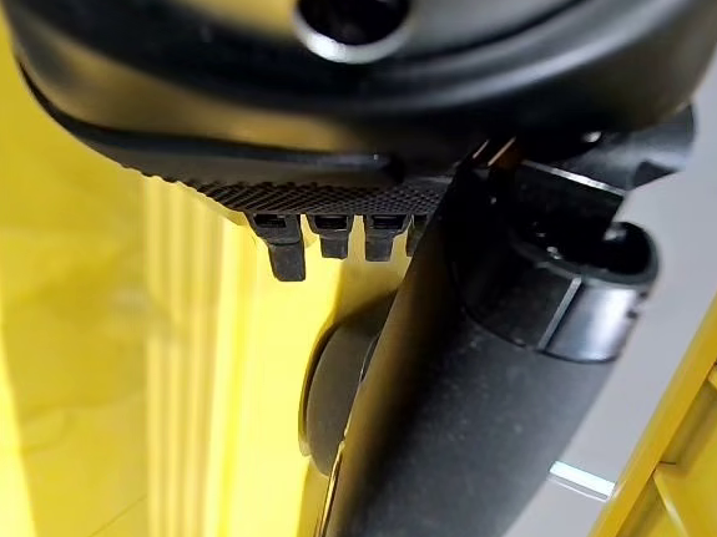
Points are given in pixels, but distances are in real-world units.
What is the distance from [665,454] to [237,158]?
2.159 feet

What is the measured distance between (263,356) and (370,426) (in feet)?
0.519

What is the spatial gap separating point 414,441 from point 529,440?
20 mm

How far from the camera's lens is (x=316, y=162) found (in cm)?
6.5

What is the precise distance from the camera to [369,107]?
0.179 ft

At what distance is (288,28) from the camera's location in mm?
49

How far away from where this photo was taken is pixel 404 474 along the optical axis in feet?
0.228

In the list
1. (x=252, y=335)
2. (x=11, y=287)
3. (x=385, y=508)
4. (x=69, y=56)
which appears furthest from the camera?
(x=11, y=287)

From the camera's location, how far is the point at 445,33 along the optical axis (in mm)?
50

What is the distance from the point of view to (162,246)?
175mm

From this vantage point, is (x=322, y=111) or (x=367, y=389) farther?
(x=367, y=389)

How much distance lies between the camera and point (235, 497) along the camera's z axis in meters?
0.233

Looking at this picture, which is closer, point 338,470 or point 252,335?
point 338,470

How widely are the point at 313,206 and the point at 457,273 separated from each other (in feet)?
0.129

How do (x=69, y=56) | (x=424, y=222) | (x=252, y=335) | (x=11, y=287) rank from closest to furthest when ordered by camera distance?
(x=69, y=56) < (x=424, y=222) < (x=252, y=335) < (x=11, y=287)

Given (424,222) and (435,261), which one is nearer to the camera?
(435,261)

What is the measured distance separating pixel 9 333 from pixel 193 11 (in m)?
0.514

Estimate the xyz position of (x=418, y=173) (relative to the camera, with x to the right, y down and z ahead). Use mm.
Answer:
(11, -17, 69)

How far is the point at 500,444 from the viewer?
62 mm

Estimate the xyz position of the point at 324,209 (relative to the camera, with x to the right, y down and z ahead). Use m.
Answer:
(-0.008, -0.014, 0.088)

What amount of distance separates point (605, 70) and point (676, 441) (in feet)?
2.080

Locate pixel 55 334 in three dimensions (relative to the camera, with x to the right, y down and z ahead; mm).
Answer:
(-359, 79, 453)

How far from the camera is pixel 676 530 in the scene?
438 millimetres
